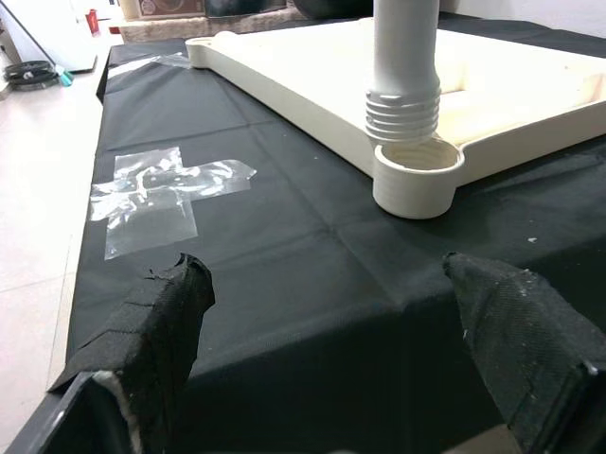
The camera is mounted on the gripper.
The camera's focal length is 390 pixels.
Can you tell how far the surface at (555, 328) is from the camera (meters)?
about 0.067m
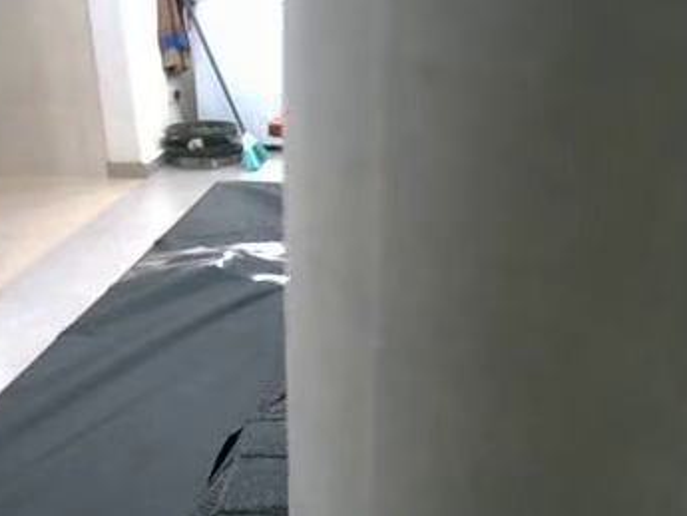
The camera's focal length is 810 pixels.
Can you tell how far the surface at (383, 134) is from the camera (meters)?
about 0.053m
